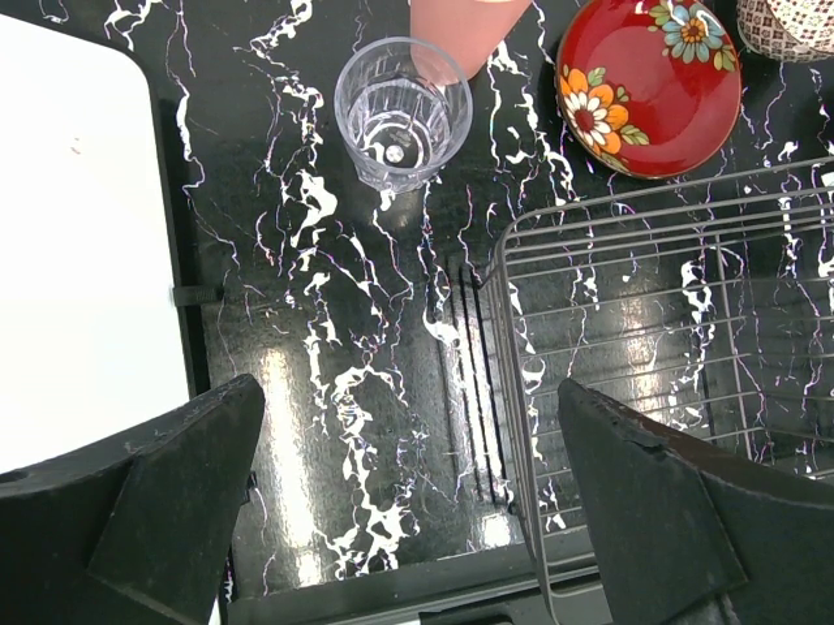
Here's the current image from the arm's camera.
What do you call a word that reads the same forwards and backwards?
It is called a palindrome.

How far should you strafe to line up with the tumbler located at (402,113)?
Left 1.3 centimetres.

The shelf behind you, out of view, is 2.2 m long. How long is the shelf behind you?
2.2 m

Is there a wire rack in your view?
Yes, there is.

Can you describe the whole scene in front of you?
I'm looking down at a shiny black surface with white veining. A clear tumbler, part of a pink container and a red round dish with painted flowers sit towards the top, with a wire rack on the right and a white panel on the left. Two dark gripper fingers reach in from the bottom corners.

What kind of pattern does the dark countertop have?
White marble-like veins

